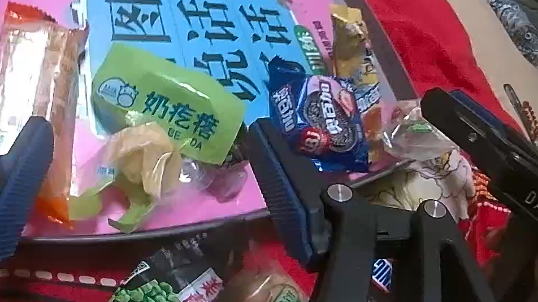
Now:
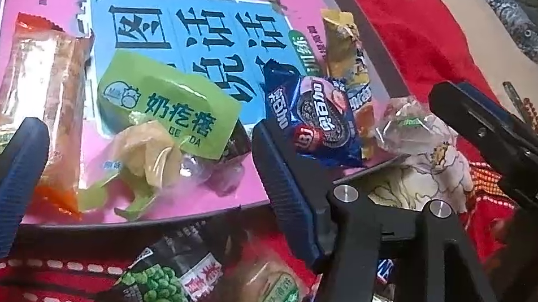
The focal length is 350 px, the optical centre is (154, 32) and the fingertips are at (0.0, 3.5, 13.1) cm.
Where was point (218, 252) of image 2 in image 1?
[219, 266]
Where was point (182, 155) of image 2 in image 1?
[182, 159]
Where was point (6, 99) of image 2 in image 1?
out of view
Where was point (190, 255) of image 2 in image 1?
[190, 269]
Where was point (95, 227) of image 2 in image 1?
[88, 240]
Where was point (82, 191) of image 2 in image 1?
[74, 198]
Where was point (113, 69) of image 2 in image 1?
[109, 63]
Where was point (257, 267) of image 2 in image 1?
[260, 280]
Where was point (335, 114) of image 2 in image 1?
[343, 116]
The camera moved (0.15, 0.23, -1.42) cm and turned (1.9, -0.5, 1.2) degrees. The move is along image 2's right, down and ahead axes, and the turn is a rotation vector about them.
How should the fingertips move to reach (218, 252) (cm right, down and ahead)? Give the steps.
Same point in image 1: (219, 266)
Lens distortion: too large to triangulate
Estimated depth: about 12.1 cm
Right of the camera: about 2.6 cm
Down from the camera: about 9.0 cm
Offset = (right, down, depth) - fingertips = (2.6, 9.0, 12.1) - (0.0, 3.5, 13.1) = (2.6, 5.5, -1.0) cm
Between the fingers? no
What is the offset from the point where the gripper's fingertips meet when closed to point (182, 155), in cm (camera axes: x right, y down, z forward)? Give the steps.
Same point in image 1: (182, 159)
Lens distortion: small
With the camera's turn undone = (182, 159) rotated by (-1.9, 0.5, -1.2) degrees = (188, 172)
Disparity in y = 172 - 155 = 17 px
Pixels from centre = 172 - 32 = 140 px
Depth = (focal length * move down - pixels from centre * move ahead) / disparity = (350 * 0.23 - 140 * (-1.42)) / 17 = (80.5 - (-198.8)) / 17 = 279.3 / 17 = 16.4 cm
Right of the camera: about 1.4 cm
Down from the camera: about 6.1 cm
Offset = (right, down, depth) - fingertips = (1.4, 6.1, 16.4) - (0.0, 3.5, 13.1) = (1.4, 2.6, 3.3) cm
Between the fingers? no
